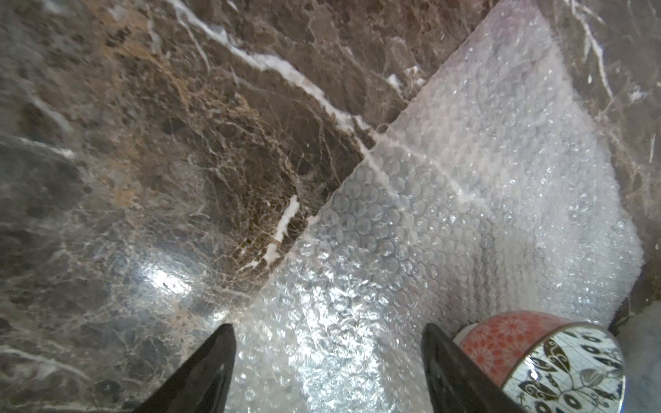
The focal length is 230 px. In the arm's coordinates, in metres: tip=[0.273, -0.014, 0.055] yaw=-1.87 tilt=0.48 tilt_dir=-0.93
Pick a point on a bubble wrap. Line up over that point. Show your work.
Bubble wrap: at (476, 221)
Spot straight below the gripper: (304, 289)
Error right in the picture ≈ 0.130 m
Error up in the picture ≈ 0.034 m
Picture right, in the arm's axes = (cos(yaw), sin(yaw)) = (cos(-1.87), sin(-1.87)) = (-0.295, -0.956)
Picture up, in the arm's axes = (-sin(yaw), cos(yaw)) = (0.956, -0.295)
Move = error right × picture right + error up × picture up = 0.130 × (-0.295, -0.956) + 0.034 × (0.956, -0.295) = (-0.006, -0.134) m
Target = tip + move = (0.273, -0.014) + (-0.006, -0.134) = (0.267, -0.148) m
Distance to move = √((-0.006)² + (-0.134)²) = 0.134 m
Lined up before moving (within 0.02 m)? 0.134 ≥ 0.02, so no
